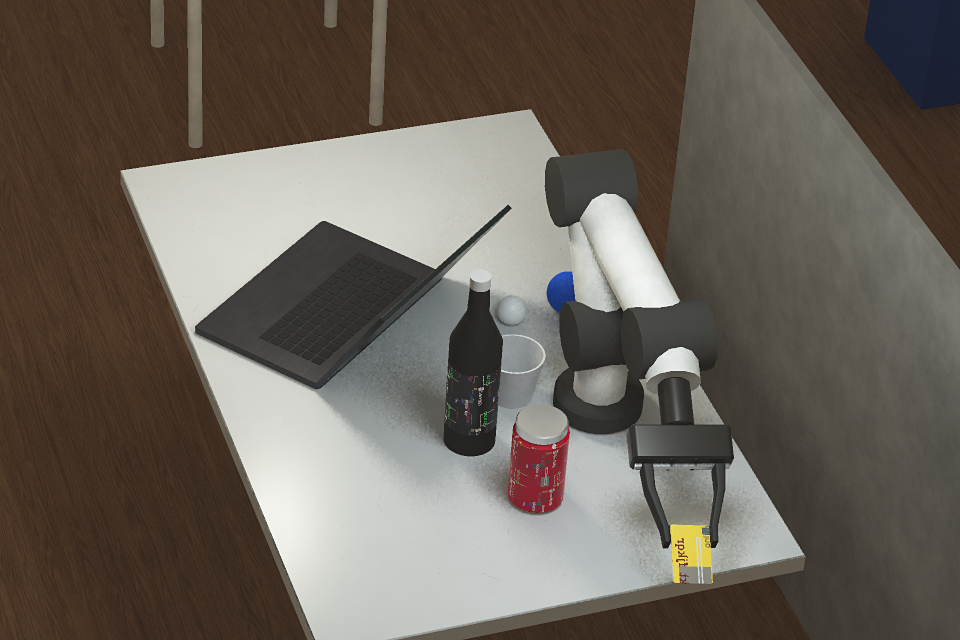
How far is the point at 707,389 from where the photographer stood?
5.091 m

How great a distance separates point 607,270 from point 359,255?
0.554 meters

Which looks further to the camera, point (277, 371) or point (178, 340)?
point (178, 340)

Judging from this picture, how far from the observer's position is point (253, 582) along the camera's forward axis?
191.25 inches

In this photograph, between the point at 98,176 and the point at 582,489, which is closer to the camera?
the point at 582,489

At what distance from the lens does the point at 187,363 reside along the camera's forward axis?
5.301 meters

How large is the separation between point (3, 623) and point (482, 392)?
111.1cm

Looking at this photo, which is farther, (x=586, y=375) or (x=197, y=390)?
(x=197, y=390)

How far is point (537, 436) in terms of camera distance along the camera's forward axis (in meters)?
3.977

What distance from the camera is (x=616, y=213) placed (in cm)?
408.9

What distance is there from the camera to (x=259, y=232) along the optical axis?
4.546 metres

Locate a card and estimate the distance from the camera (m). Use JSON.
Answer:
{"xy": [691, 554], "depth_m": 3.893}

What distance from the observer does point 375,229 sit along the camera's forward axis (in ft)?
14.989

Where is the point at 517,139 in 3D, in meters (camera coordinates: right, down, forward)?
(0.063, -0.301, 4.786)

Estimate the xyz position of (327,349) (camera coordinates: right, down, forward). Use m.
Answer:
(-0.229, 0.044, 4.307)

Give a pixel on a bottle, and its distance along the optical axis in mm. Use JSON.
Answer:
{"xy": [473, 374], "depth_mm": 4057}

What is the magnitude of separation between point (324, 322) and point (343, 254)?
17.5cm

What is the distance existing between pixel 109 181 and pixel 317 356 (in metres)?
1.559

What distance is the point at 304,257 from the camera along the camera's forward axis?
176.44 inches
